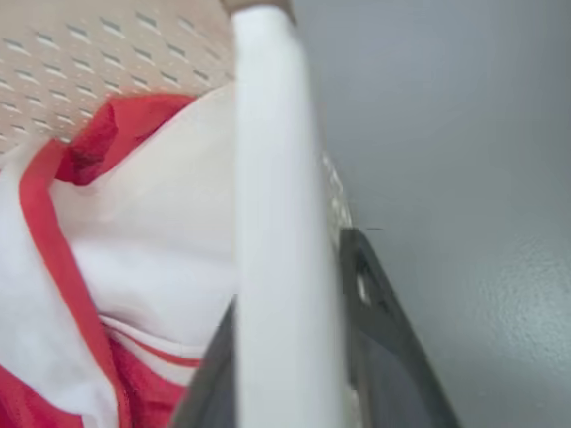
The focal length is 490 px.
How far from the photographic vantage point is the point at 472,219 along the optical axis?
0.200 m

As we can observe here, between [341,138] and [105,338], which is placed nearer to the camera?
[105,338]

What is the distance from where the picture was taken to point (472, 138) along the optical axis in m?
0.206

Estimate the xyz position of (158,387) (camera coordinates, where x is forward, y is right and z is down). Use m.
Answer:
(0.169, -0.042, 0.059)

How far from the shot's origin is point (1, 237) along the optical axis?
0.166 metres

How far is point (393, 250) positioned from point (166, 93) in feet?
0.366

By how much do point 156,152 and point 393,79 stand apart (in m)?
0.112

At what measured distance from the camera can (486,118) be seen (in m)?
0.206

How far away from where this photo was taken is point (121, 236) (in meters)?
0.173

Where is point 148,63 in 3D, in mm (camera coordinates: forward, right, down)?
(173, -47, -53)

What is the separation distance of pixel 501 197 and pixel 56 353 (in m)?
0.176

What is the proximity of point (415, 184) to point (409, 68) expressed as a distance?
5.5cm

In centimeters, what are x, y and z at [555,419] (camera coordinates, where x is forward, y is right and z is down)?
(18.1, 10.2, 7.7)

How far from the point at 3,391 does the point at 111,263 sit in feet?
0.231

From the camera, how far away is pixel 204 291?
0.541 feet

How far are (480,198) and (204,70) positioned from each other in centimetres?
12.1

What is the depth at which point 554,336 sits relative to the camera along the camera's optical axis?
0.184 metres

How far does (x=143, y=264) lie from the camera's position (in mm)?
167

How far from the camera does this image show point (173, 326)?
0.165 metres
